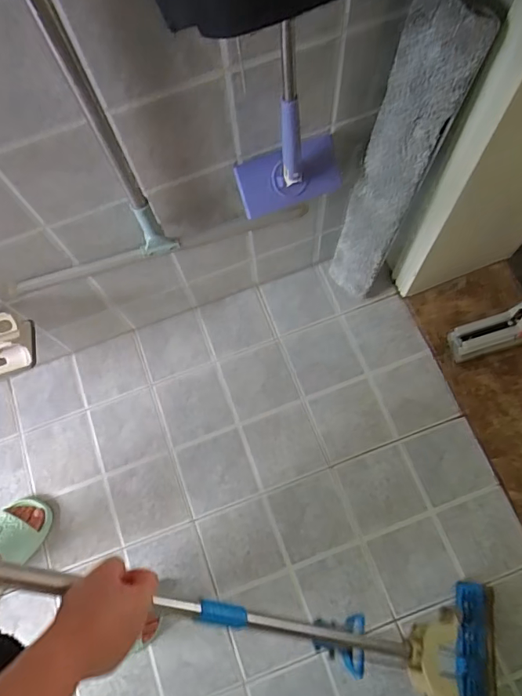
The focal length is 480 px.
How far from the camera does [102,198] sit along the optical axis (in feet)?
2.126

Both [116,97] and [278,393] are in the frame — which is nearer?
[116,97]

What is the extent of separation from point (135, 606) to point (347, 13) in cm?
67.1

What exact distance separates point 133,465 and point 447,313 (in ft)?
2.446

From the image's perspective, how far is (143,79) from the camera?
1.748 ft

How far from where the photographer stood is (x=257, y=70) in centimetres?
58.9

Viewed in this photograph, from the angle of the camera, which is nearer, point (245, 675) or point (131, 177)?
point (131, 177)

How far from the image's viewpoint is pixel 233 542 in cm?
91.4

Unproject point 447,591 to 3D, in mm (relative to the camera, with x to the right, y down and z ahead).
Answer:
(344, 449, 875)

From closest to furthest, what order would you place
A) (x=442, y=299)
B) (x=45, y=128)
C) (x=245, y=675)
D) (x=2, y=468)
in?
(x=45, y=128) → (x=245, y=675) → (x=2, y=468) → (x=442, y=299)

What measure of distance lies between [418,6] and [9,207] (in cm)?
54.5

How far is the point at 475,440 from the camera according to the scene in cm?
96.2

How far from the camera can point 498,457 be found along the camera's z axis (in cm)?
95.1

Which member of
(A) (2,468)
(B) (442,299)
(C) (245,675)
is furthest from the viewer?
(B) (442,299)

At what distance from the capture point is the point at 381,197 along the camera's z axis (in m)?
0.791

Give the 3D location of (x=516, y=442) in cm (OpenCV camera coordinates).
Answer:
(51.5, 19.0, 95.8)

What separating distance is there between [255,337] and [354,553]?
18.82 inches

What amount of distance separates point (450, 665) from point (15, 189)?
0.957m

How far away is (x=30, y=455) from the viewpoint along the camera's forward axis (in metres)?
0.986

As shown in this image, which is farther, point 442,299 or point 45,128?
point 442,299

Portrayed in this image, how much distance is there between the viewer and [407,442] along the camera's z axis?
969mm

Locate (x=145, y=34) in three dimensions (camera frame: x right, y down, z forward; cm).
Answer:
(-11.3, -30.6, 46.9)

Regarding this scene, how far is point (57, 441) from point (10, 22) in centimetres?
77.8
